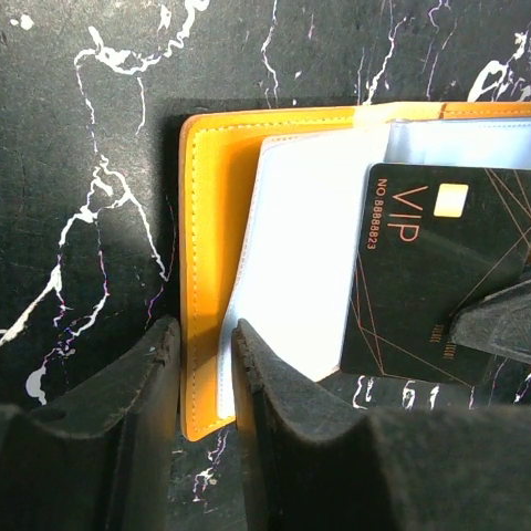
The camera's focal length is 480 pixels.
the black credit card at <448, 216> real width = 5.3 cm.
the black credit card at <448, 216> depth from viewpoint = 15.6 cm.
